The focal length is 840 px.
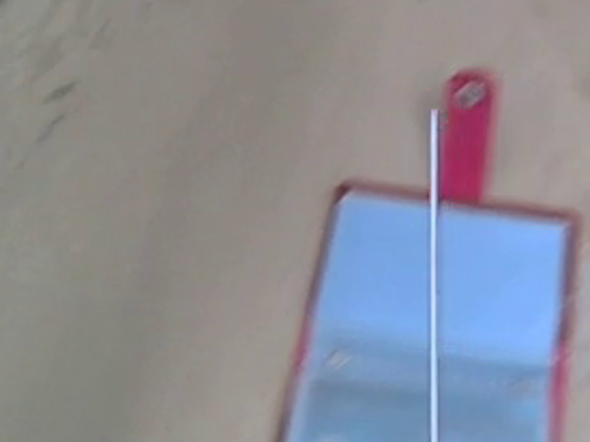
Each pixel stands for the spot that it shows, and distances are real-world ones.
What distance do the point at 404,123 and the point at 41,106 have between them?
17.1cm

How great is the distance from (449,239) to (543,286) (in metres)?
0.044

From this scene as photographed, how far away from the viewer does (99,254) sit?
14.69 inches

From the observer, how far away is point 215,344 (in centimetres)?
34.6

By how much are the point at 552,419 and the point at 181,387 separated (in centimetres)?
14.5

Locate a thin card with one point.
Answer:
(434,299)

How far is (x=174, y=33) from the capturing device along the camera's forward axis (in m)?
0.425

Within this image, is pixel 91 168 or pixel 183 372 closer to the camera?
pixel 183 372

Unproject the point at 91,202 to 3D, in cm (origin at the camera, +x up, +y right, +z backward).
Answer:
(0.8, -8.8, -38.5)

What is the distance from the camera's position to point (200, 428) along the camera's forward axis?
13.04 inches

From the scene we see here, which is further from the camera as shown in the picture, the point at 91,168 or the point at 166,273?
the point at 91,168

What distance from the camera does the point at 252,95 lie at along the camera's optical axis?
401 millimetres

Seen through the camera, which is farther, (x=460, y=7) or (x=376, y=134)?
(x=460, y=7)

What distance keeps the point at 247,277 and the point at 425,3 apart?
16.7 cm

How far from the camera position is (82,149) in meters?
0.400

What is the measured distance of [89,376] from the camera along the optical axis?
1.143 feet

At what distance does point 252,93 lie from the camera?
40.2 cm

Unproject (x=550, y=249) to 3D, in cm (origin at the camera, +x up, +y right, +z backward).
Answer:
(-1.2, 10.7, -33.9)
